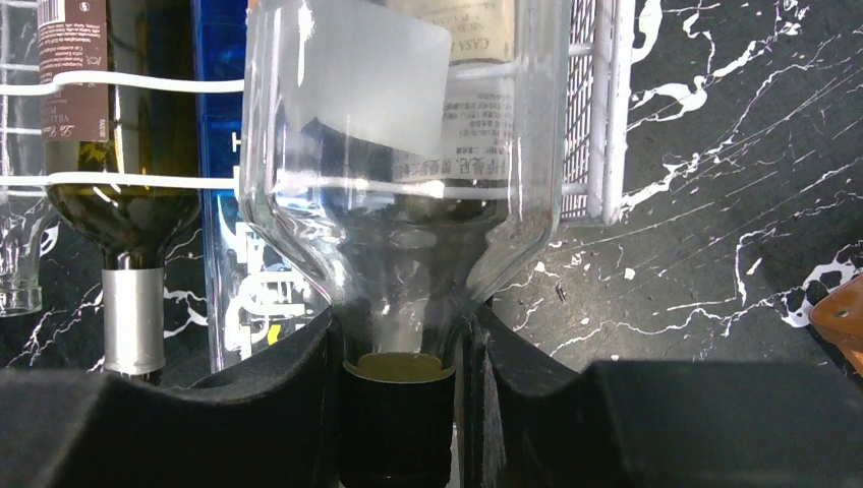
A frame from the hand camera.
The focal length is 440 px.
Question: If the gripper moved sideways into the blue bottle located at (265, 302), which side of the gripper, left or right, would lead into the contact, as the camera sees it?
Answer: left

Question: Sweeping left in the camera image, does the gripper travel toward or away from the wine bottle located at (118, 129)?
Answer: toward

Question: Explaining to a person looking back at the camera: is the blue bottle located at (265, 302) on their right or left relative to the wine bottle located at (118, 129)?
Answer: left

